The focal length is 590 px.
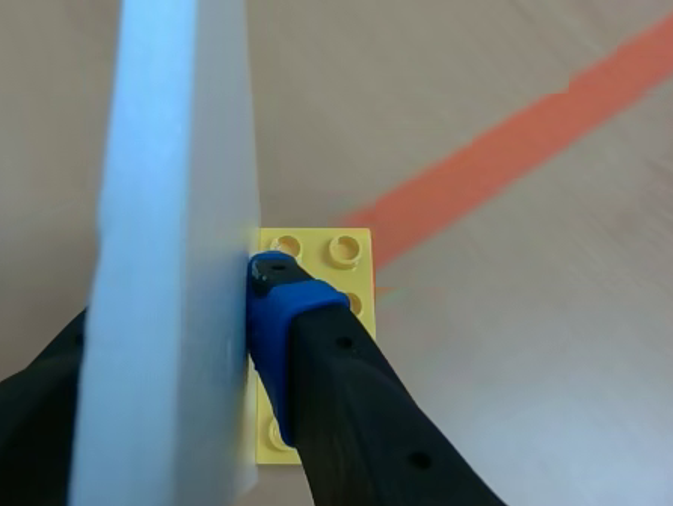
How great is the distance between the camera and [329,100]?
0.233 m

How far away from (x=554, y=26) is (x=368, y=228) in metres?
0.132

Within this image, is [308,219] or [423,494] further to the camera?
[308,219]

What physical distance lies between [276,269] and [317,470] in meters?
0.043

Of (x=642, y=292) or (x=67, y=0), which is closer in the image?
(x=642, y=292)

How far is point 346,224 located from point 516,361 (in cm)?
7.4

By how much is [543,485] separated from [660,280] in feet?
0.286

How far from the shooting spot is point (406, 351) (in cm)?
19.6

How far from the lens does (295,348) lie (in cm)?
10.3

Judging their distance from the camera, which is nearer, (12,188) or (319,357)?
(319,357)

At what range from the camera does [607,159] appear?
23.7cm

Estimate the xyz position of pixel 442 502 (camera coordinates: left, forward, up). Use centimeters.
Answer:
(-1.1, 6.1, -2.6)

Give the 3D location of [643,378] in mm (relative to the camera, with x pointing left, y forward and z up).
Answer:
(-102, 202, -42)

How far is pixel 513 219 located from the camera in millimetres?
221

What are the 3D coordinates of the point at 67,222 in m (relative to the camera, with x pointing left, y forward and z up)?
(0.094, 0.199, 0.011)

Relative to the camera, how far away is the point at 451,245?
0.700 ft

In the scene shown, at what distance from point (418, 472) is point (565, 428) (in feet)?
0.476

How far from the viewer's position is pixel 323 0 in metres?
0.254

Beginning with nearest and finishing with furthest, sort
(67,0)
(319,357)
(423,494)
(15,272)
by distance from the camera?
(423,494) → (319,357) → (15,272) → (67,0)

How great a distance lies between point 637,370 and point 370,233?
0.100 m

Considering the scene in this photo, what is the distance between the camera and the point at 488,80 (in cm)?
24.6

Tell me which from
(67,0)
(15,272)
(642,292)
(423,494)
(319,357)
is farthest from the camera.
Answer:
(67,0)

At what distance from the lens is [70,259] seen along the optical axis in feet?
0.637
